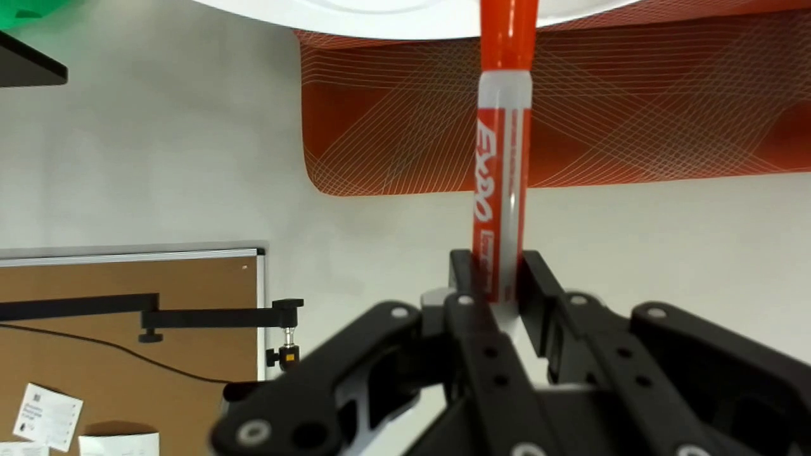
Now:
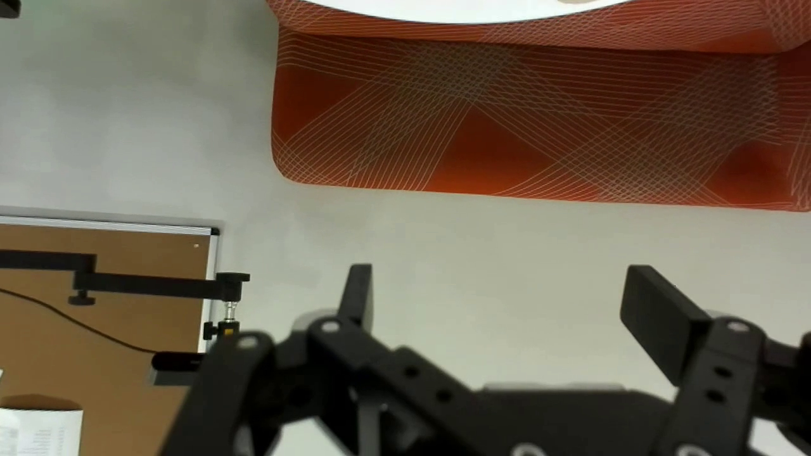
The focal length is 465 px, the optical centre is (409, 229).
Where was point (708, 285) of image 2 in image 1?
[766, 256]
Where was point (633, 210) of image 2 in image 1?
[678, 186]
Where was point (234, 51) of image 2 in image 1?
[259, 74]
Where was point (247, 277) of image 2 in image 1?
[301, 302]
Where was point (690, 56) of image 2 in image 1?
[725, 21]
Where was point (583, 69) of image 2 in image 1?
[611, 49]
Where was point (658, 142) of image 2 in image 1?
[699, 115]
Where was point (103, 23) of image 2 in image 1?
[134, 64]
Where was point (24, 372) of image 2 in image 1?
[101, 401]
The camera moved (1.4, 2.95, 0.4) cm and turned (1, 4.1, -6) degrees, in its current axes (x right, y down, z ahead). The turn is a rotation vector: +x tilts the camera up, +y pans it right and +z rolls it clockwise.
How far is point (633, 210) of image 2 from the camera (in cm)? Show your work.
Match in image 1: (678, 186)
Lens distortion: small
Without the rotation = (678, 186) rotated by (-1, -4.1, 6) degrees = (638, 221)
Disparity in y = 221 - 210 = 11 px
Pixels from centre = 221 - 229 = -8 px
Depth = (focal length * move down - pixels from centre * move ahead) / disparity = (465 * 2.95 - (-8) * 0.4) / 11 = (1371.75 - (-3.2)) / 11 = 1374.95 / 11 = 125.0 cm
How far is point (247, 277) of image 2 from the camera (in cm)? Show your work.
Match in image 1: (301, 302)
Lens distortion: small
Without the rotation = (301, 302) rotated by (-1, -4.1, 6) degrees = (257, 298)
Disparity in y = 298 - 277 = 21 px
Pixels from centre = 298 - 229 = 69 px
Depth = (focal length * move down - pixels from centre * move ahead) / disparity = (465 * 2.95 - 69 * 0.4) / 21 = (1371.75 - 27.6) / 21 = 1344.15 / 21 = 64.0 cm
